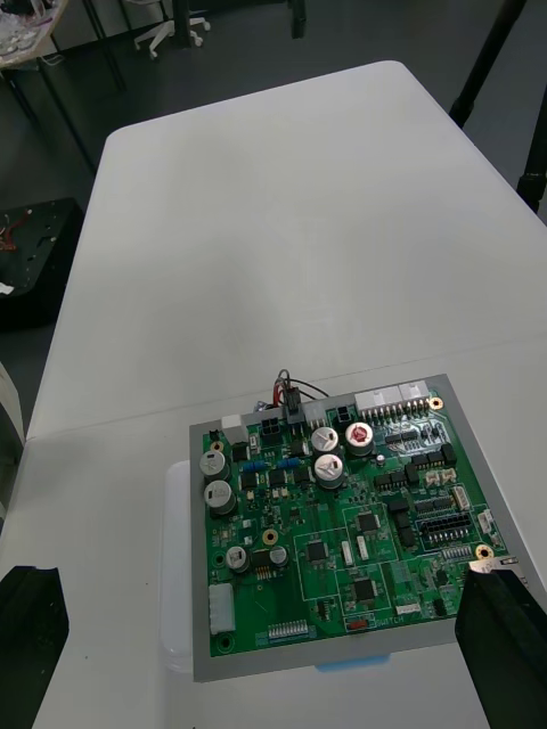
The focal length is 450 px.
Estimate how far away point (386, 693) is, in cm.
33.3
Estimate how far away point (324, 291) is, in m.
0.605
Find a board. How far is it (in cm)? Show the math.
Pixel: (407, 527)
Edge pixels: (206, 538), (483, 494)
Apparent size = √((483 − 206)² + (538 − 494)²) = 280 px
Physical size ≈ 17.1 cm
Distance from the camera = focal length × physical size / apparent size = 450 × 17.1 / 280 = 27.5 cm
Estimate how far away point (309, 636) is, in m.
0.242
